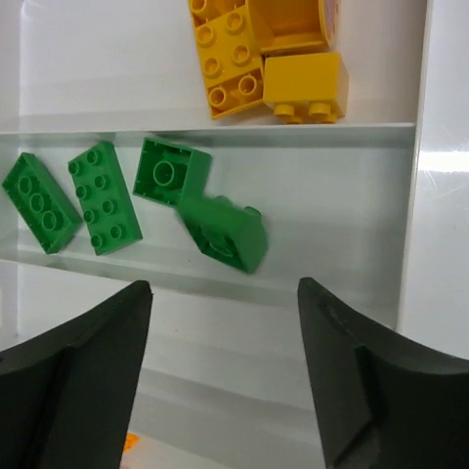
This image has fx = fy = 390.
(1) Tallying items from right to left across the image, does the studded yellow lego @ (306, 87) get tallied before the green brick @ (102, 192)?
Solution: yes
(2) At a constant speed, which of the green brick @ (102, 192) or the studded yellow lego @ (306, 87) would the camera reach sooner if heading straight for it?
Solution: the studded yellow lego
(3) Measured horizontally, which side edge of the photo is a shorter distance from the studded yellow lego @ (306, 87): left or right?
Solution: right
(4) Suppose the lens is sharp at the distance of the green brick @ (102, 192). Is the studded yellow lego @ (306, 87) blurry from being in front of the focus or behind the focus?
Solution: in front of the focus
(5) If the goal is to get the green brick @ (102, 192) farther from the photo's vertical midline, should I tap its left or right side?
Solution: right
